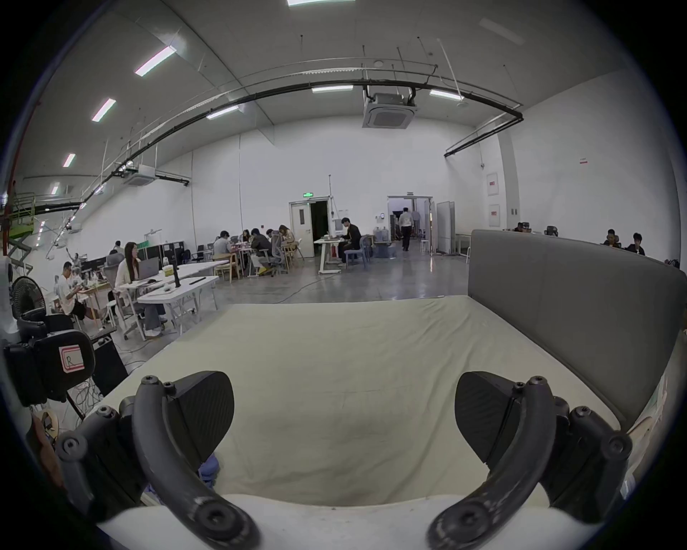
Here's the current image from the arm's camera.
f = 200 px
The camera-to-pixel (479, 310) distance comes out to 112 cm.
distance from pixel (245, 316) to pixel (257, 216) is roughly 672 cm
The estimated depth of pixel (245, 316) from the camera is 130 cm.
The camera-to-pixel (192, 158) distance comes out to 629 cm.
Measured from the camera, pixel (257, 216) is 699 cm away.
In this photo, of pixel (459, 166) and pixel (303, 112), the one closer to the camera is pixel (303, 112).
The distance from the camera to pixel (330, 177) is 667 cm.
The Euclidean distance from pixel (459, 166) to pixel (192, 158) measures 1119 cm.
